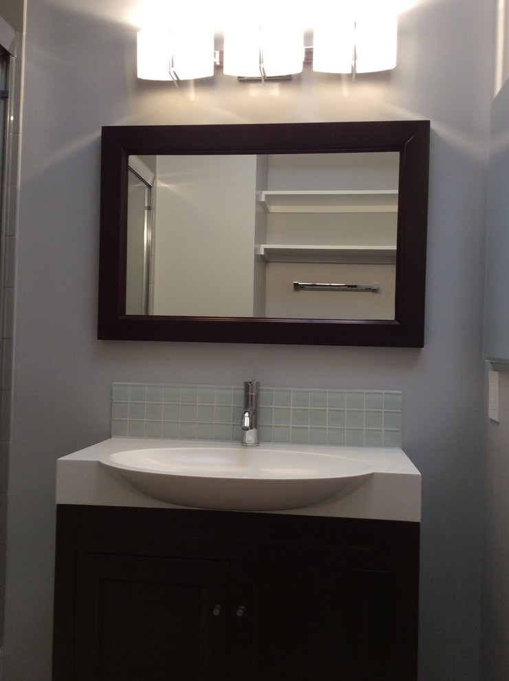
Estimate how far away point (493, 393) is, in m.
1.60
